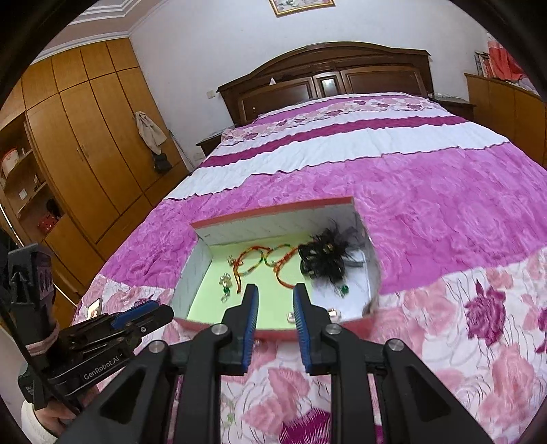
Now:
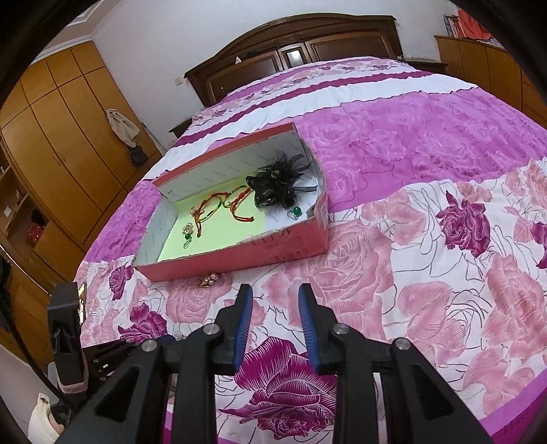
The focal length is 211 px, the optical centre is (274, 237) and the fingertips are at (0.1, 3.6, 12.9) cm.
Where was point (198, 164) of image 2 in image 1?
[244, 216]
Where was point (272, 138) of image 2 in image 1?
[329, 207]
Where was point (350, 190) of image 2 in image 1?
[395, 272]
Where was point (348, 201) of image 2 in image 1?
[392, 285]
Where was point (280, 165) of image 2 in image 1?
[332, 236]
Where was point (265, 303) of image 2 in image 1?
[310, 377]
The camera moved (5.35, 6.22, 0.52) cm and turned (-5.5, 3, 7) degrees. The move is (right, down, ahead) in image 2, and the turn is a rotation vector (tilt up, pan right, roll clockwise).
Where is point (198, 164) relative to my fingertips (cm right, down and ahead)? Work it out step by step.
Same point in image 1: (244, 216)
Lens distortion: too large to triangulate
Estimated depth ≈ 30.2 cm
Right of the camera ≈ -12.0 cm
Down from the camera ≈ -11.6 cm
Offset = (right, down, depth) - fingertips = (-12.0, -11.6, 30.2) - (0.1, 3.6, 12.9) = (-12.1, -15.2, 17.3) cm
Between the fingers? no
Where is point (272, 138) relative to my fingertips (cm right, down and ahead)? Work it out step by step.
Same point in image 1: (329, 207)
Lens distortion: too large to triangulate
Estimated depth ≈ 26.5 cm
Right of the camera ≈ -0.2 cm
Down from the camera ≈ -13.6 cm
Offset = (right, down, depth) - fingertips = (-0.2, -13.6, 26.5) - (0.1, 3.6, 12.9) = (-0.3, -17.2, 13.6) cm
Between the fingers? no
